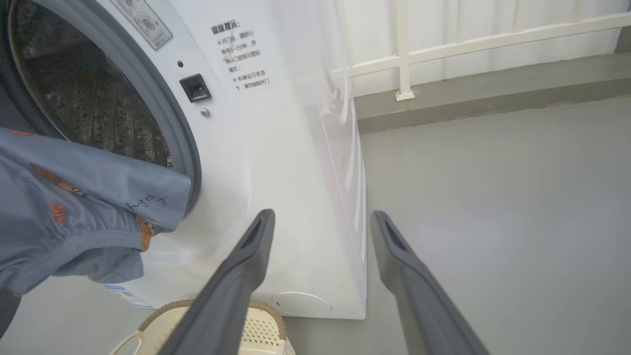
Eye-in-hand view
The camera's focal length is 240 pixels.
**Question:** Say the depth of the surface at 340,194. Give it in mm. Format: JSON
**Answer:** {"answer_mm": 277}

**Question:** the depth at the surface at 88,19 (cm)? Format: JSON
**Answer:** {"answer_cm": 18.3}

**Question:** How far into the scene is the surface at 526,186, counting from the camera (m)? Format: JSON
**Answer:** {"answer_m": 0.567}

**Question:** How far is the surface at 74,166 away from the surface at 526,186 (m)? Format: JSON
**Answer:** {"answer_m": 0.809}

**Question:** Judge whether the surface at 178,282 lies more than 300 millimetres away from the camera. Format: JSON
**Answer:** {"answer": true}

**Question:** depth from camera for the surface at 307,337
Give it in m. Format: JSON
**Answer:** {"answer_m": 0.430}

